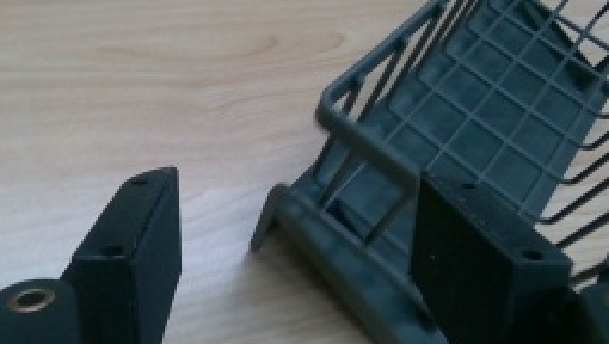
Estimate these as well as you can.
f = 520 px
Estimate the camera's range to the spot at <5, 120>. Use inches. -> It's about 9.0 inches away.
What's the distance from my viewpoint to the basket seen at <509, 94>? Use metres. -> Estimated at 0.286 metres.
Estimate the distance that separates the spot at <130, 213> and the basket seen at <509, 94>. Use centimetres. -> approx 24.9 centimetres
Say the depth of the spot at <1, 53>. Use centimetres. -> The camera is 24.7 centimetres from the spot at <1, 53>.
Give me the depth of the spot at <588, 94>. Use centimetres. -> Somewhere near 30.7 centimetres.
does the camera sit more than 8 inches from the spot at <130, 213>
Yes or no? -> no
